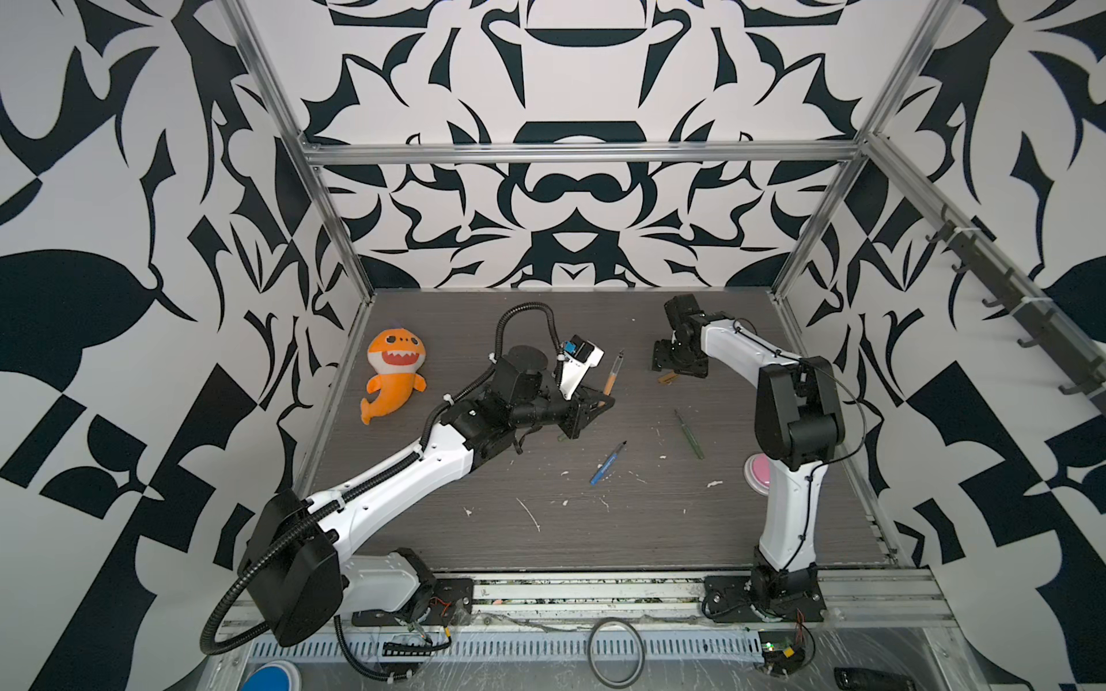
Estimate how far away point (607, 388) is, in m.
0.718
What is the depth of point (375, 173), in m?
1.017
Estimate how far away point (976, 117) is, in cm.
71.2
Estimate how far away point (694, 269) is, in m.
1.251
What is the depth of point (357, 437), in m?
0.957
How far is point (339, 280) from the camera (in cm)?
116.5
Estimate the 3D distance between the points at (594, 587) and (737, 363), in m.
0.463
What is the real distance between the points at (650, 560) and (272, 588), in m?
0.607
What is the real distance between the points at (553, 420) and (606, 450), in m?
0.322
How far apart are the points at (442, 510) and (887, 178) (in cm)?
110.0
